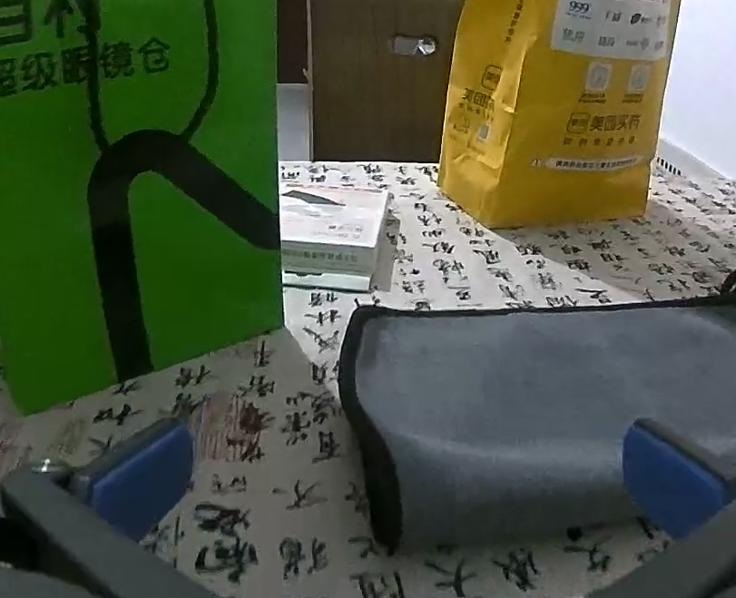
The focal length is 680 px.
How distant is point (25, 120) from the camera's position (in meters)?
0.28

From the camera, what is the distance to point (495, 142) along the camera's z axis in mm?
556

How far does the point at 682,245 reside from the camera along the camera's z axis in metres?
0.57

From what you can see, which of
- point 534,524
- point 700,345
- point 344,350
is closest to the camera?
point 534,524

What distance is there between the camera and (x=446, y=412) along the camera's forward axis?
32.3cm

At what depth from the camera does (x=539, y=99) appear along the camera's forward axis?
0.52 metres

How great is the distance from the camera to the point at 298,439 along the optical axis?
1.083 ft

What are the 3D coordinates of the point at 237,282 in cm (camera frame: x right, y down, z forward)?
(-7.6, -0.9, 38.8)

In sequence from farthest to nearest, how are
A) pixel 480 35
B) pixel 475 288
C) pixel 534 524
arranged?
1. pixel 480 35
2. pixel 475 288
3. pixel 534 524

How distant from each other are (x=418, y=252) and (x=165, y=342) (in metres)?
0.23

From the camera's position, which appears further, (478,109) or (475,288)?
(478,109)

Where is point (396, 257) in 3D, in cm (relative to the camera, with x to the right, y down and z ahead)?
(2.1, -3.2, 52.1)

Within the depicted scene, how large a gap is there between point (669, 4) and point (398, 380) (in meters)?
0.41

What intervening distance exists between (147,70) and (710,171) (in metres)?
1.40

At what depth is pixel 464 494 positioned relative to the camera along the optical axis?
0.846 feet

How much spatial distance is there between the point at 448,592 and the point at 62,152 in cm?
25.8

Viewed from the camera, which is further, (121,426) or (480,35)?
(480,35)

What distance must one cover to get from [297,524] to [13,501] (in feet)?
0.68

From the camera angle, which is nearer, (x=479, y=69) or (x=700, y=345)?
(x=700, y=345)

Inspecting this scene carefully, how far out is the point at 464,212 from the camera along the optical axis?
61.0 centimetres

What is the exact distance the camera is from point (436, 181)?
0.68 metres

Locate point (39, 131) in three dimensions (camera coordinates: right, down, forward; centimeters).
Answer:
(-15.3, -7.5, 28.1)

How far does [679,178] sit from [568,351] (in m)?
0.49
